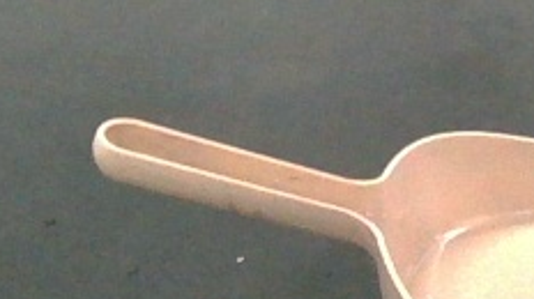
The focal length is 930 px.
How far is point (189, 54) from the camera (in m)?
0.737
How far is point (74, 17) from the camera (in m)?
0.797
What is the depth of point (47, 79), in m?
0.682
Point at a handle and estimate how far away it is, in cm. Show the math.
Location: (178, 164)
Edges: (95, 142), (367, 214)
Size in pixels = √((367 - 95)² + (214 - 142)²) = 281 px
Real size ≈ 11.9 cm
Distance from the camera = focal length · real size / size in pixels = 930 · 11.9 / 281 = 39.4 cm
